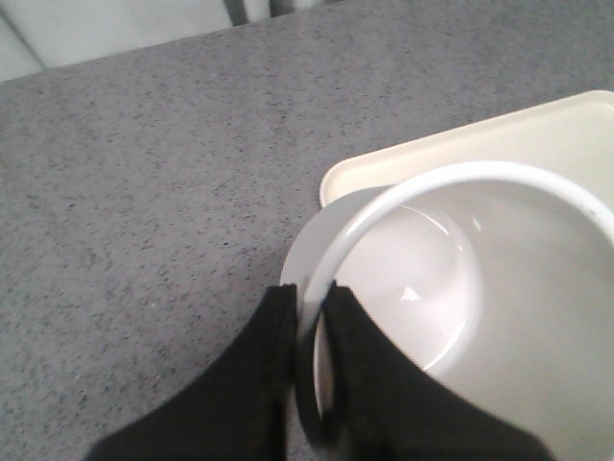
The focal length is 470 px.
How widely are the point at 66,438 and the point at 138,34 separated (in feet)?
1.180

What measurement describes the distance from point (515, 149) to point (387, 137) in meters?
0.114

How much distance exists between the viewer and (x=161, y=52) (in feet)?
1.580

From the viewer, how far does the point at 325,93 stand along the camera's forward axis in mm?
458

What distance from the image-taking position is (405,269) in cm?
18.8

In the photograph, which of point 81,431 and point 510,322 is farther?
point 81,431

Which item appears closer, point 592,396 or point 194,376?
point 592,396

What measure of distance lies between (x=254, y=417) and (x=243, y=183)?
35.7 cm

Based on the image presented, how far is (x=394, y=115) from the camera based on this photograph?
446 mm

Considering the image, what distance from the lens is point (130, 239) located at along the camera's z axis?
39.2cm

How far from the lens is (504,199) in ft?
0.449

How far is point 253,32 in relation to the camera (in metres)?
0.495

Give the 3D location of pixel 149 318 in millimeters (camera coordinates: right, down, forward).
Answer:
(-122, 84, 363)

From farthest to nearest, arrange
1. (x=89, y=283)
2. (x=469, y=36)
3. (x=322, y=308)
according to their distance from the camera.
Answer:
(x=469, y=36), (x=89, y=283), (x=322, y=308)

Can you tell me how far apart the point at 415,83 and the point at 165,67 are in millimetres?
249

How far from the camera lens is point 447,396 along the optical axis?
0.072 meters

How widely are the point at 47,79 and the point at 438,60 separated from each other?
389mm

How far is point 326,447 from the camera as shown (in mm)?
101

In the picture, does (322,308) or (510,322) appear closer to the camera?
(322,308)

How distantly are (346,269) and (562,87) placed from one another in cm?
38.3

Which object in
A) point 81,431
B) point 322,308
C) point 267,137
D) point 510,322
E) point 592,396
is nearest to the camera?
point 322,308

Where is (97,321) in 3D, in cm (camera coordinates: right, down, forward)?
(-16.1, 8.6, 36.2)

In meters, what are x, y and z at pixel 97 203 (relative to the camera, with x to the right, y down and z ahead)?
(-0.181, -0.005, 0.407)
